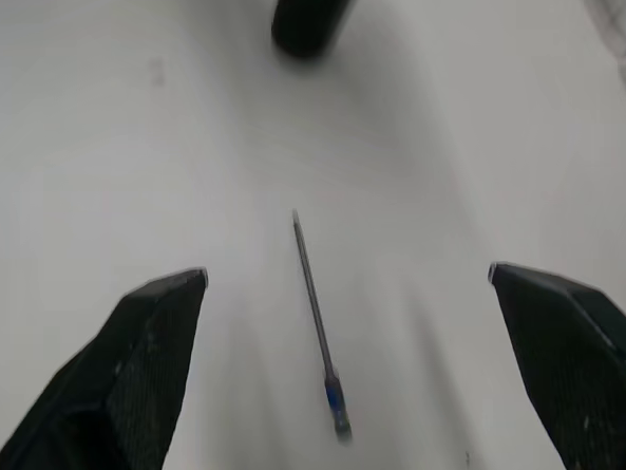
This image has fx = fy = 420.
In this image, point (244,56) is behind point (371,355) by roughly 3.0cm.
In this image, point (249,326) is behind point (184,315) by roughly 8.9cm.
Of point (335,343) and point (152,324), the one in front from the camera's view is point (152,324).
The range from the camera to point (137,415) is 6.3cm.
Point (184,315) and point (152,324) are 1.7cm apart.
